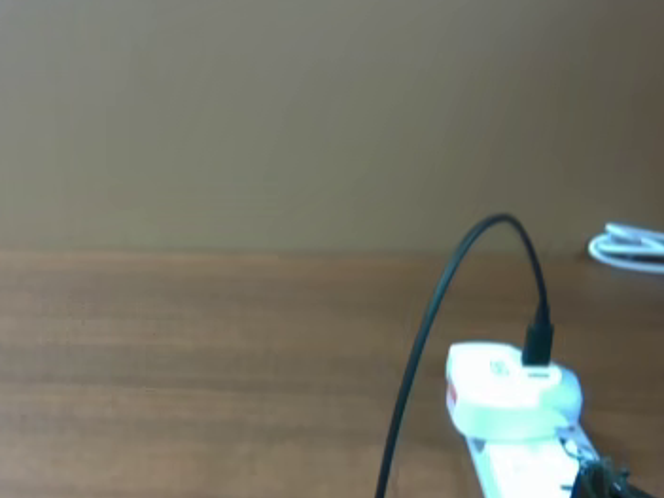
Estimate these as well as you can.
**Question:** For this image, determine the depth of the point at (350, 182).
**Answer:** 61.4 cm

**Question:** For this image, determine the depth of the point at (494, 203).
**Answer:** 63.2 cm

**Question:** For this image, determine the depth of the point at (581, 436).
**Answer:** 35.5 cm

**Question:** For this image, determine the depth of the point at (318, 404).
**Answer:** 40.6 cm

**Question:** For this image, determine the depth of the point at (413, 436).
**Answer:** 38.2 cm

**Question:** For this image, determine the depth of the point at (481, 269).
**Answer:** 61.3 cm

